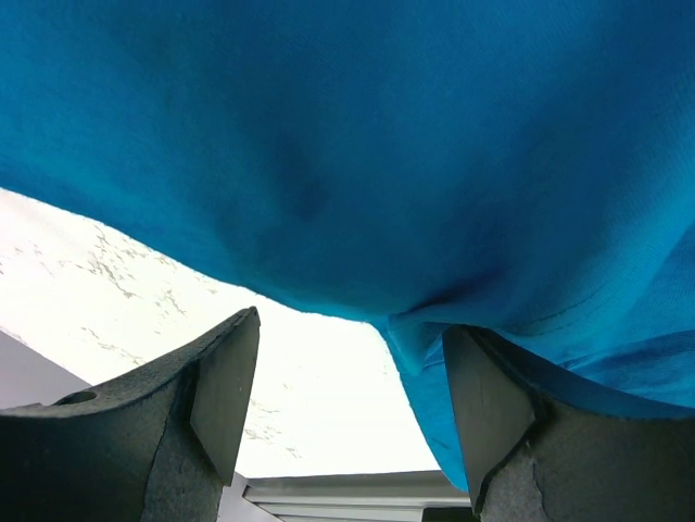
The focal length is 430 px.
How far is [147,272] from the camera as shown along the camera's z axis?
7.53 inches

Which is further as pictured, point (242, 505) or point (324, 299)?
point (242, 505)

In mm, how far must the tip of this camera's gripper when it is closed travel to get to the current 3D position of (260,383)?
114

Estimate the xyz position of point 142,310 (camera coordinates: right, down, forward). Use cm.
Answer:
(-10.8, 2.4, 21.7)

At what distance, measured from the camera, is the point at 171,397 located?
7.8 cm

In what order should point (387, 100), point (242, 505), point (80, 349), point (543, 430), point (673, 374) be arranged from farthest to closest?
point (242, 505)
point (80, 349)
point (673, 374)
point (387, 100)
point (543, 430)

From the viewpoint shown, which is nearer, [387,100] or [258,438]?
[387,100]

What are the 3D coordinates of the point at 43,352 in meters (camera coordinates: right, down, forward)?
(-0.223, 0.065, 0.303)

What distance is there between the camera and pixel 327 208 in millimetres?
121

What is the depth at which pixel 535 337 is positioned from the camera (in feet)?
0.40

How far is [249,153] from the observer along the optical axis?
0.12 meters

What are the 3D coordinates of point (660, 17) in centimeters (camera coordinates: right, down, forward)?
(5.6, -4.5, 7.7)

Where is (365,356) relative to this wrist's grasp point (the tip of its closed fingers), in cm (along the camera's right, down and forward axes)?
(0.7, 2.3, 4.1)

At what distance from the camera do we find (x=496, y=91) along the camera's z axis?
9.5cm

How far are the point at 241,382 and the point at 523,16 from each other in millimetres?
114

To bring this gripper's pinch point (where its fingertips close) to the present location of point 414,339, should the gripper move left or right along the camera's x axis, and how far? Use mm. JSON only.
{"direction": "right", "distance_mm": 22}

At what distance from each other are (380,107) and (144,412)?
0.08 metres

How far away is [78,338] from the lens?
26.7 centimetres

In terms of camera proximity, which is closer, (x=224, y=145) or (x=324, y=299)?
(x=224, y=145)

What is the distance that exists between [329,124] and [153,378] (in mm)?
71

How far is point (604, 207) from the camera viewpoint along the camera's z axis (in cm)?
9.6

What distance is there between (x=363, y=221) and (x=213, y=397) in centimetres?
6.1

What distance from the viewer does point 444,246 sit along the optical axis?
0.12m

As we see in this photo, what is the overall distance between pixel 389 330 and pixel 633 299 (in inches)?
2.85

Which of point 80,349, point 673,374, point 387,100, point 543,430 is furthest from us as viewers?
point 80,349

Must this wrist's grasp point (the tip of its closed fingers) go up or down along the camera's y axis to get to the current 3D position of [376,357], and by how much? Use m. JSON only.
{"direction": "down", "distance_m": 0.023}

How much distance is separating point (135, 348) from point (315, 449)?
0.440ft
